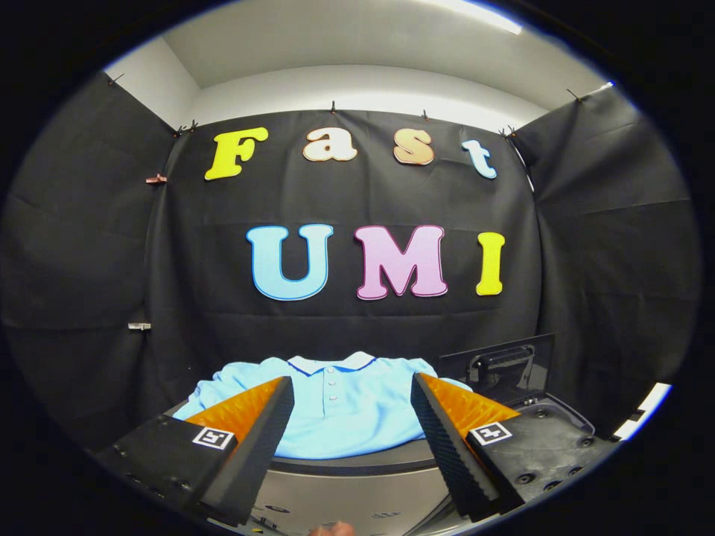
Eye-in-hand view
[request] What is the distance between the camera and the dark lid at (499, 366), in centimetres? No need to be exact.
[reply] 46cm
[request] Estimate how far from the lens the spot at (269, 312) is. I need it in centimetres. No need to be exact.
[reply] 86cm
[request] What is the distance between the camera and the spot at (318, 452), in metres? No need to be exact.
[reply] 0.16m
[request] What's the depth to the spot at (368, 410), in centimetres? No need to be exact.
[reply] 25cm
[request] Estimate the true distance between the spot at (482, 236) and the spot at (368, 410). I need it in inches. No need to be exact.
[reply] 38in
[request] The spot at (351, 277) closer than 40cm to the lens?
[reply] No
